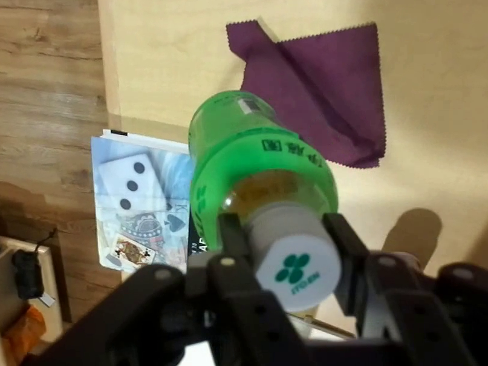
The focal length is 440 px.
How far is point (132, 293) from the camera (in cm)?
11.1
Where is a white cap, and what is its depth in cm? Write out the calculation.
Pixel: (296, 260)
Edge pixels: (285, 202), (305, 308)
Size in pixels = √((305 − 285)² + (308 − 202)²) = 108 px
Actual size ≈ 3.7 cm
Distance = focal length × actual size / size in pixels = 440 × 3.7 / 108 = 15.1 cm
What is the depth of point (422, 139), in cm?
44.5
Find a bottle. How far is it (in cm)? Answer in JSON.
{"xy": [262, 173], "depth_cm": 17.8}
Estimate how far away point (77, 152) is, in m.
1.643
